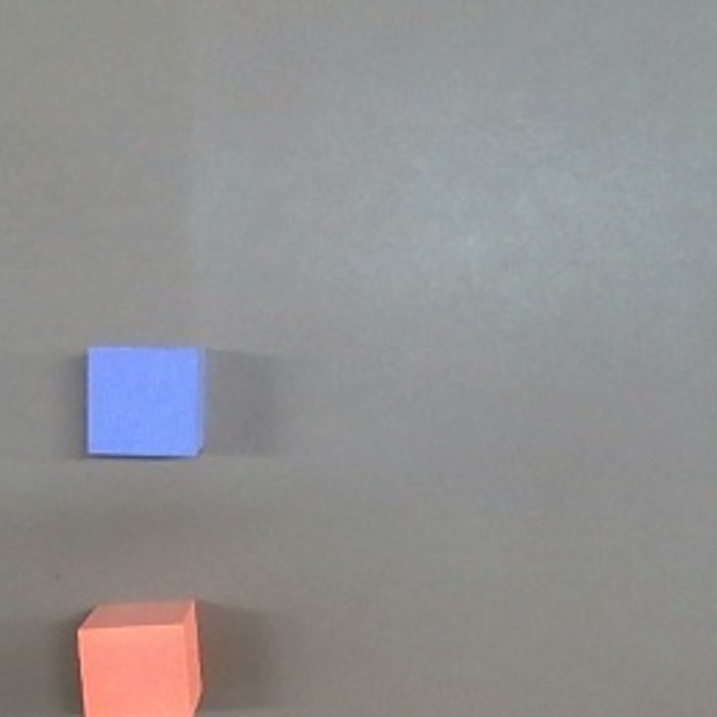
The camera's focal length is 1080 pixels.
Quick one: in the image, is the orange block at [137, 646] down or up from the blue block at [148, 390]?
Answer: Down.
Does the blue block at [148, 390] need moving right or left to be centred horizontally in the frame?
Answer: Right.
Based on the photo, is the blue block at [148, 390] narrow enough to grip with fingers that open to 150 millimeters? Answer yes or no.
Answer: Yes.
